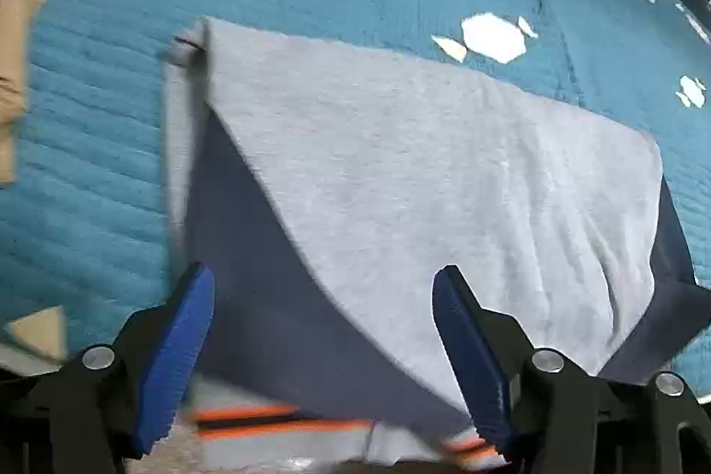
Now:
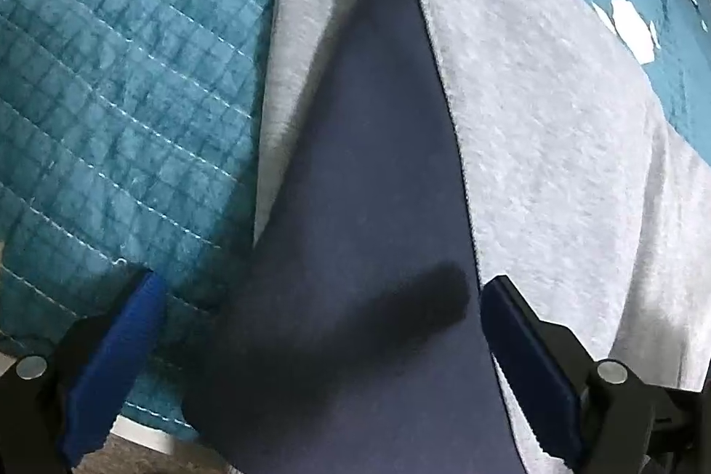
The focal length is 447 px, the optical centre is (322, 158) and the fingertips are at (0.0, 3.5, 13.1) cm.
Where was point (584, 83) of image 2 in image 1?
[371, 118]
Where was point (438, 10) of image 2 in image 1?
[238, 129]
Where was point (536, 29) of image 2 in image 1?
[318, 103]
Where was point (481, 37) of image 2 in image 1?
[276, 127]
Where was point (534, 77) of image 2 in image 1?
[326, 133]
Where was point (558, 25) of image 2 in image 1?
[339, 91]
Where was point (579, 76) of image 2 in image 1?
[364, 116]
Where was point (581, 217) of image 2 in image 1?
[403, 203]
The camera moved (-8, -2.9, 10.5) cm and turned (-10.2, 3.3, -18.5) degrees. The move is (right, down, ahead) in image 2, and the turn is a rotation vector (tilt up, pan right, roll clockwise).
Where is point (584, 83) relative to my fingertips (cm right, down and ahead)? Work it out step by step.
In image 1: (371, 118)
Lens distortion: too large to triangulate
Depth: about 17.5 cm
Right of the camera: about 11.9 cm
Down from the camera: about -3.4 cm
From the fingertips = (right, down, depth) - fingertips = (11.9, -3.4, 17.5) - (0.0, 3.5, 13.1) = (11.9, -6.9, 4.4) cm
Between the fingers? no
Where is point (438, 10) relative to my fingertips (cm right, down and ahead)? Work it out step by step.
In image 1: (238, 129)
Lens distortion: small
Corrected for the turn = (238, 129) rotated by (10.2, -3.3, 18.5) degrees = (236, 17)
Shift in x = 236 - 438 = -202 px
Pixels from centre = 236 - 322 = -86 px
Depth = (focal length * move right - pixels from centre * move ahead) / shift = (447 * (-8) - (-86) * 10.5) / (-202) = (-3576 - (-903)) / (-202) = -2673 / (-202) = 13.2 cm
Right of the camera: about 3.7 cm
Down from the camera: about -4.7 cm
From the fingertips = (right, down, depth) - fingertips = (3.7, -4.7, 13.2) - (0.0, 3.5, 13.1) = (3.7, -8.2, 0.1) cm
Between the fingers? no
